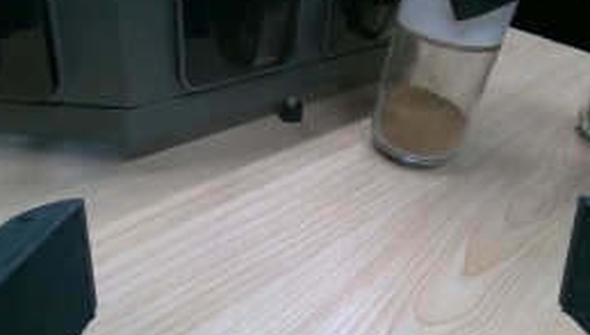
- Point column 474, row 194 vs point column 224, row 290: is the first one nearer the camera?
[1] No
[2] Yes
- 1
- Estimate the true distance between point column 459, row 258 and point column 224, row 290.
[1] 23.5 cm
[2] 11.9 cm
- 2
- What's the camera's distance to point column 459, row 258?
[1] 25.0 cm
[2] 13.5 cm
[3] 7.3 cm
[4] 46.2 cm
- 1
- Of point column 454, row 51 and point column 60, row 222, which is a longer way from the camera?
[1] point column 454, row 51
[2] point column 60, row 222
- 1
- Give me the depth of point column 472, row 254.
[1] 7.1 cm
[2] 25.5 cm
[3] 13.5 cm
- 2
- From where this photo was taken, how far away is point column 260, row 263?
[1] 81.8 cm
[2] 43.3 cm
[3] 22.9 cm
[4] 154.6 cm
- 3
